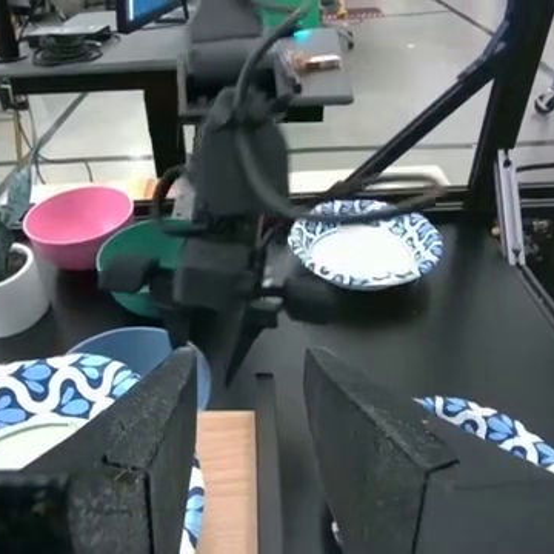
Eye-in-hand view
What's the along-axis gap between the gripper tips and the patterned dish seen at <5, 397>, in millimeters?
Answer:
153mm.
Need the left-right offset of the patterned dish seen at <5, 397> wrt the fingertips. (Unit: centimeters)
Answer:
Left by 12.8cm.
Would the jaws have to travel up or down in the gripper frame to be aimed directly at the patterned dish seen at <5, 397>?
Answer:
Down.
